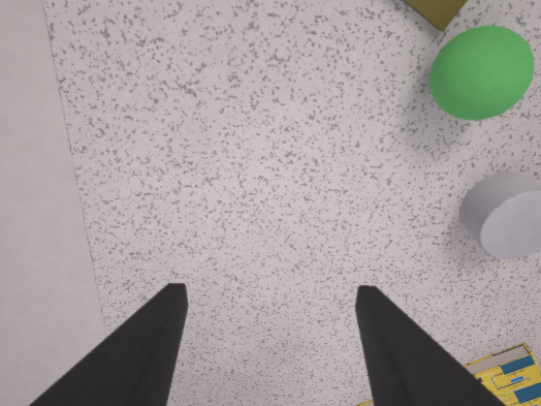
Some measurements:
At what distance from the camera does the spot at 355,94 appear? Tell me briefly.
About 17.8cm from the camera.

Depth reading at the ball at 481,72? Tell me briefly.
Somewhere near 13.8cm.

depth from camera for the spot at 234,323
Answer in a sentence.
That's 26.4cm.

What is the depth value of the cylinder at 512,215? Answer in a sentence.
I'd say 19.1cm.

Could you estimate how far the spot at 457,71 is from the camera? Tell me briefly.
14.3cm or so.

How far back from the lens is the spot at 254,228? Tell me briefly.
Approximately 22.0cm.

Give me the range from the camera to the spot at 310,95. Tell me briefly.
Around 17.8cm.

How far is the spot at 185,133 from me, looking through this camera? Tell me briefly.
Somewhere near 18.6cm.

